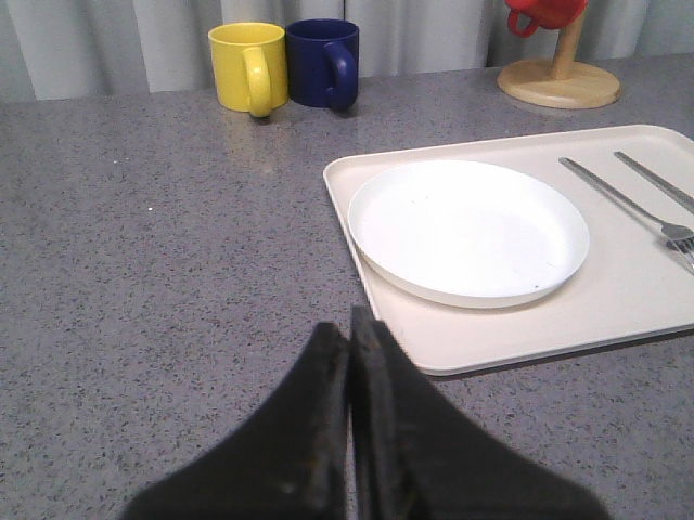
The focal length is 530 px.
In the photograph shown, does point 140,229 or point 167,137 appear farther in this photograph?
point 167,137

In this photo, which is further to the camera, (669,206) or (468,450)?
(669,206)

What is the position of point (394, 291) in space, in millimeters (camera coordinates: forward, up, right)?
(376, -40, 33)

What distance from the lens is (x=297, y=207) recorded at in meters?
0.468

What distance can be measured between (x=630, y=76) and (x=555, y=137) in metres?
0.265

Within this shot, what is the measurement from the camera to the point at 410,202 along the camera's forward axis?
46.7cm

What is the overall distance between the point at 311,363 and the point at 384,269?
281 millimetres

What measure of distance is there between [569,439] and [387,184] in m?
0.261

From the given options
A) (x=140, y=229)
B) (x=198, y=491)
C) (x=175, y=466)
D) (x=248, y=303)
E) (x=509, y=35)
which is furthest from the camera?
(x=509, y=35)

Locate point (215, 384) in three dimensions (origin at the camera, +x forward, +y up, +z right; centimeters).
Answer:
(31.4, -8.7, -7.8)

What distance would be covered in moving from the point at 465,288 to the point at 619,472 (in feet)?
0.474

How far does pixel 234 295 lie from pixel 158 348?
62 millimetres

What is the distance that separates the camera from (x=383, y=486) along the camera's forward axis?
3.00 inches

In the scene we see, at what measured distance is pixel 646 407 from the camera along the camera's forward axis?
30.1 cm

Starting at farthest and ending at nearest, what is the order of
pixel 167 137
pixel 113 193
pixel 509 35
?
pixel 509 35 > pixel 167 137 > pixel 113 193

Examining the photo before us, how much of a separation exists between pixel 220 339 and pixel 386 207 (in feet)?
0.619

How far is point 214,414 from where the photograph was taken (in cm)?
29.8

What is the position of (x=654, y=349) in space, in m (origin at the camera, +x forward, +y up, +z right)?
(0.336, -0.071, 0.192)

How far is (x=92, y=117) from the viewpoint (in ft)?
2.023

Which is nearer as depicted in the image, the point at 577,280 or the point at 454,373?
the point at 454,373

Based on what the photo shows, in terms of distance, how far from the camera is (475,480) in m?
0.063

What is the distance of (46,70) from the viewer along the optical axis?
64.5 cm

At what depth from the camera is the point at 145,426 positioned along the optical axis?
293mm
